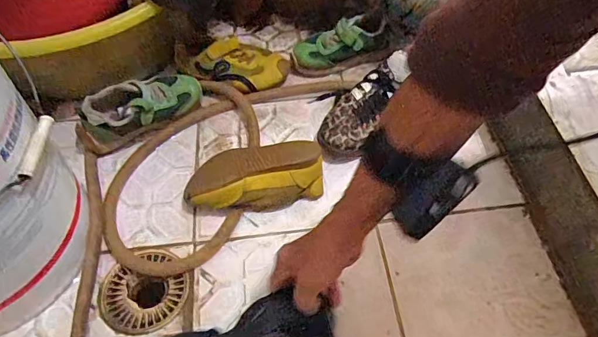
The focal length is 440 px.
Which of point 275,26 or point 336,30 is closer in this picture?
point 336,30

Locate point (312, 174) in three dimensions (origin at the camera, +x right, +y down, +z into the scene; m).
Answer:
(0.018, 0.008, 0.605)

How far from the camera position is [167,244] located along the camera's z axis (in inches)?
23.63

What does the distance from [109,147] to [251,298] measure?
12.94 inches

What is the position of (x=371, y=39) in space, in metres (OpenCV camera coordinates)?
(0.125, -0.222, 0.760)

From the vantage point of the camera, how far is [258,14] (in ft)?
2.787

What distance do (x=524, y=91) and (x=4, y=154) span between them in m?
0.453

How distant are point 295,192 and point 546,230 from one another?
334 millimetres

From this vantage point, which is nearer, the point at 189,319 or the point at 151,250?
the point at 189,319

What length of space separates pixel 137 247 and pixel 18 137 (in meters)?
0.218

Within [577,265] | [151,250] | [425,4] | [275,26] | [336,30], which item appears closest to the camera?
[577,265]

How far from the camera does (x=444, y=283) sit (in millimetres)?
545

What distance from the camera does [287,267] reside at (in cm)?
43.5

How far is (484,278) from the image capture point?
1.803ft

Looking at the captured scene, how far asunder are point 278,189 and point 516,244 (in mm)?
323

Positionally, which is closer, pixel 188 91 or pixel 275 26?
pixel 188 91

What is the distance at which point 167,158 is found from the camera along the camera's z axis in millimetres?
674

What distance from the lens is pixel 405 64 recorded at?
685 mm

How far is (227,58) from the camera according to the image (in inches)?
28.93

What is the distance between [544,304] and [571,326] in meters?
0.035

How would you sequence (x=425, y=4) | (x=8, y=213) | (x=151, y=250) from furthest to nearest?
(x=425, y=4) → (x=151, y=250) → (x=8, y=213)

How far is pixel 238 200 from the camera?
1.955ft

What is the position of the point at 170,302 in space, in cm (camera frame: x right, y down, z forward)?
(-16.3, 17.0, 55.2)
